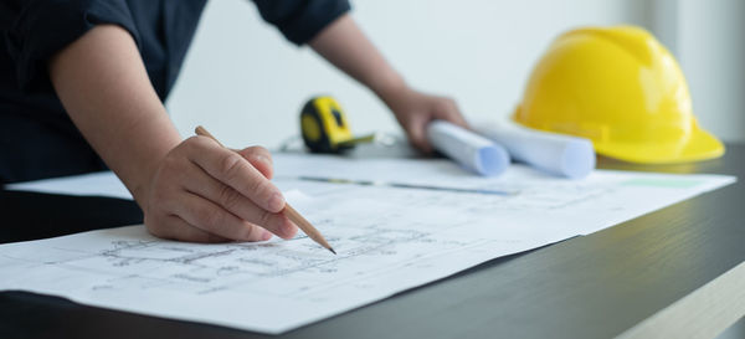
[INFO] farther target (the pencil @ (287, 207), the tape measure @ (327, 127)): tape measure
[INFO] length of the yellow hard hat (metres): 0.26
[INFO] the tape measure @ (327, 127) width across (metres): 0.07
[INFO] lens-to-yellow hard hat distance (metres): 1.56
